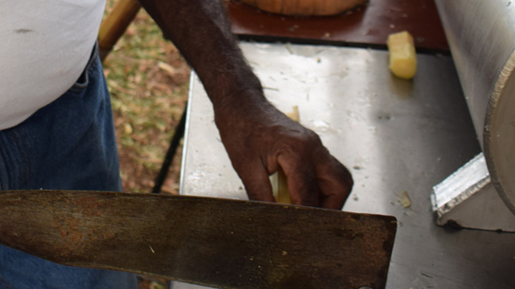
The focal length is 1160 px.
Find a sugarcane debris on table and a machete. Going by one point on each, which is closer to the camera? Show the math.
Sugarcane debris on table: at (402, 54), depth ≈ 131.7 cm
Machete: at (171, 237), depth ≈ 96.9 cm
Compare the depths: 96.9 < 131.7
Closer: machete
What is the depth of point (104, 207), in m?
0.960
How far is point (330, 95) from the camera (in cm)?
128.7
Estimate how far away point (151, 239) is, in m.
0.969
